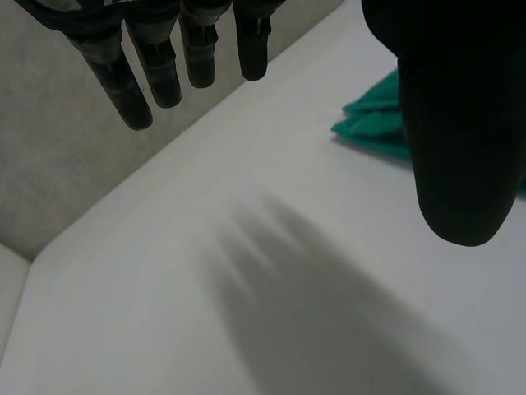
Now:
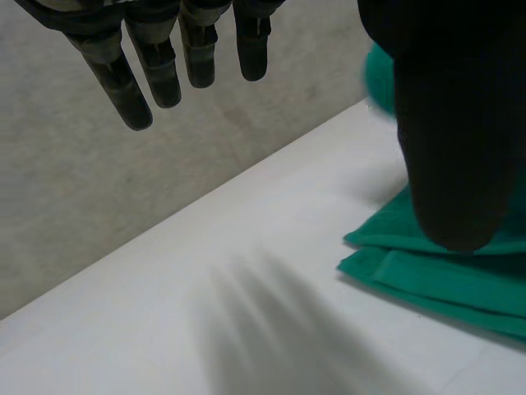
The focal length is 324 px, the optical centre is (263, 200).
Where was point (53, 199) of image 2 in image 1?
[72, 120]
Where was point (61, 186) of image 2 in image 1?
[78, 106]
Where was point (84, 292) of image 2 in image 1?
[125, 204]
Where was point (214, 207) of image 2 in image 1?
[233, 111]
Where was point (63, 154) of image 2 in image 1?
[73, 71]
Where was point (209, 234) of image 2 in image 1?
[236, 135]
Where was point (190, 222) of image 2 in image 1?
[212, 129]
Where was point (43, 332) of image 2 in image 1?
[100, 240]
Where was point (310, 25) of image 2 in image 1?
out of view
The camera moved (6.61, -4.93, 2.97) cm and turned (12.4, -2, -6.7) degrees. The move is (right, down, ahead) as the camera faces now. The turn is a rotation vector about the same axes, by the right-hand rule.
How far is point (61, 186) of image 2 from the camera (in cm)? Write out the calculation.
Same point in image 1: (78, 106)
Lens distortion: small
Corrected for the turn = (78, 106) rotated by (-12.4, 2, 6.7) degrees = (108, 161)
Parallax in x = 108 - 61 = 47 px
Pixels from centre = 108 - 263 = -155 px
Depth = (focal length · move right - pixels from centre · move ahead) / parallax = (324 · 6.61 - (-155) · 2.97) / 47 = (2141.64 - (-460.35)) / 47 = 2601.99 / 47 = 55.4 cm
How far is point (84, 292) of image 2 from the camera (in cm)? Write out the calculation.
Same point in image 1: (125, 204)
Lens distortion: small
Corrected for the turn = (125, 204) rotated by (-12.4, 2, 6.7) degrees = (132, 259)
Parallax in x = 132 - 84 = 48 px
Pixels from centre = 132 - 263 = -131 px
Depth = (focal length · move right - pixels from centre · move ahead) / parallax = (324 · 6.61 - (-131) · 2.97) / 48 = (2141.64 - (-389.07)) / 48 = 2530.71 / 48 = 52.7 cm
